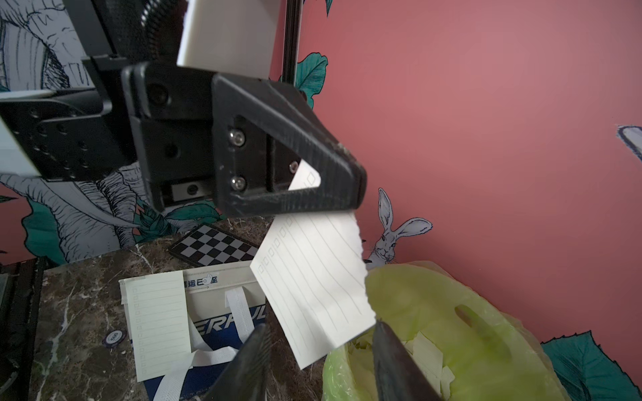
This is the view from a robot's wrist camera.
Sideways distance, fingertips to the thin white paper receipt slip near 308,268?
left: 0.5 cm
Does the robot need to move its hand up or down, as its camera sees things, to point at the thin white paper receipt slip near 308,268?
up
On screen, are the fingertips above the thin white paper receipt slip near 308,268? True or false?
false
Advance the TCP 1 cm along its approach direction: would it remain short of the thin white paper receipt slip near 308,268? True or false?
true
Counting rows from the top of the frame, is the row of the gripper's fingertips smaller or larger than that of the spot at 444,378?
smaller
